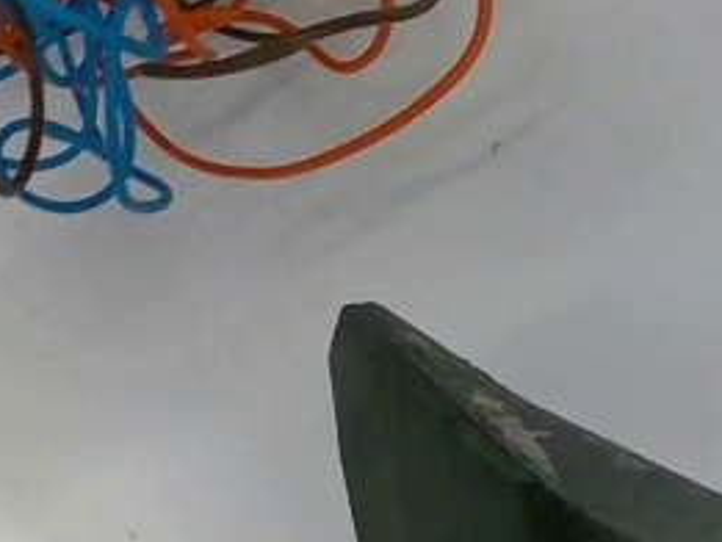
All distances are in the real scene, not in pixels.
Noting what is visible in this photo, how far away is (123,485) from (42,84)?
0.364 ft

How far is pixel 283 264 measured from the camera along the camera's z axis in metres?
0.219

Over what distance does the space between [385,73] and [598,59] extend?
0.102ft

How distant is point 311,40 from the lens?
17.9cm

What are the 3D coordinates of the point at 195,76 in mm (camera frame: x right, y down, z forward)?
(-25, -30, 181)

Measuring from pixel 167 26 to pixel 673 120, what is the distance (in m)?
0.075

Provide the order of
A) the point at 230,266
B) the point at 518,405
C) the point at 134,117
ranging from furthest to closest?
the point at 230,266
the point at 134,117
the point at 518,405

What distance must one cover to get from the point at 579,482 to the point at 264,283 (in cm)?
13.2

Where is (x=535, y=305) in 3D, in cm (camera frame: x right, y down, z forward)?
(2.8, 0.5, 21.3)

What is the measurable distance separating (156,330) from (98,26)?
0.085 meters

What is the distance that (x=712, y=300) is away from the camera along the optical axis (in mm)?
205

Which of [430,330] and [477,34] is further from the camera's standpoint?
[430,330]

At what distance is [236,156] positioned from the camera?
208 millimetres

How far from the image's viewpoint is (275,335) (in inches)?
9.04

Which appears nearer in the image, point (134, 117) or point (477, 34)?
point (477, 34)

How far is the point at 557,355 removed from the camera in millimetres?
218

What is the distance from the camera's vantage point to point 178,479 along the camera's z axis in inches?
10.21

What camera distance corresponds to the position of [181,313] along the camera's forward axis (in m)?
0.231

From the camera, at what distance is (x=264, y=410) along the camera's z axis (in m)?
0.241

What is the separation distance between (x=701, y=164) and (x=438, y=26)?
43 mm

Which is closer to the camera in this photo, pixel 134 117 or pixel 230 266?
pixel 134 117

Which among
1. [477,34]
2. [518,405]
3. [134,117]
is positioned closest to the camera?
[518,405]

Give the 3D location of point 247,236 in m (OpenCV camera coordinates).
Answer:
(-0.021, -0.006, 0.217)
